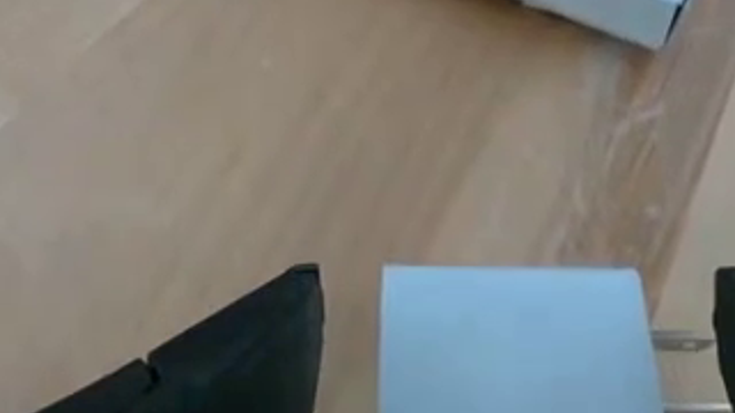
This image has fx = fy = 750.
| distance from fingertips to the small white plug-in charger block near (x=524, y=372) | 0.6 inches. |
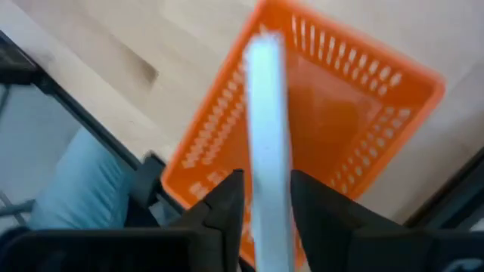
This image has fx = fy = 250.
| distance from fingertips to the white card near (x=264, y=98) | 1.4 inches. |
